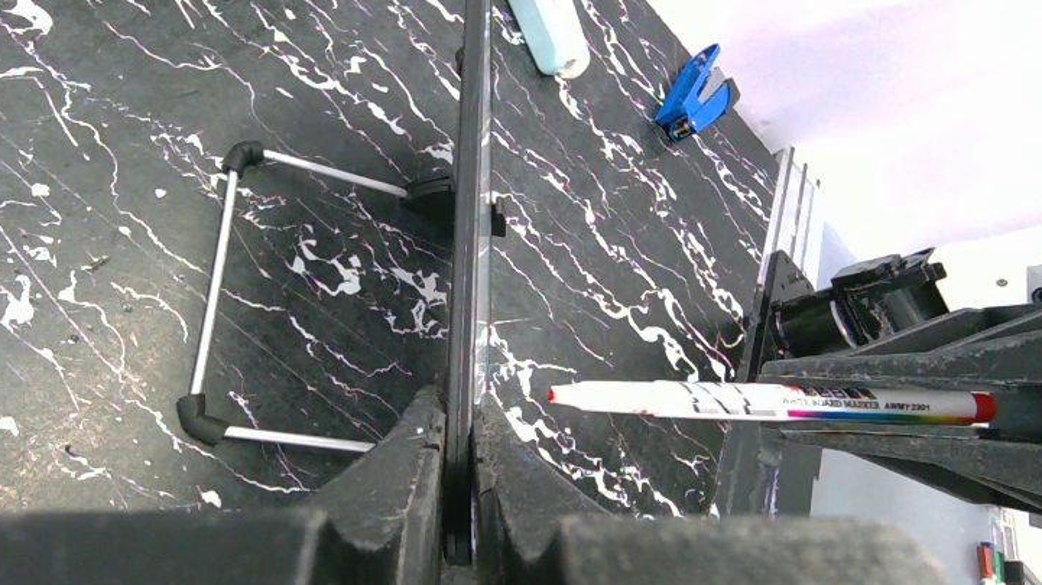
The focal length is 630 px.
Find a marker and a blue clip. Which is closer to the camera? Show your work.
Marker: pixel (671, 400), depth: about 16.6 cm
Blue clip: pixel (688, 111), depth: about 59.5 cm
Depths: 16.6 < 59.5
Answer: marker
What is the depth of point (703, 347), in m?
0.53
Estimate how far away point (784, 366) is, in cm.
17.9
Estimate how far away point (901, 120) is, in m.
0.69
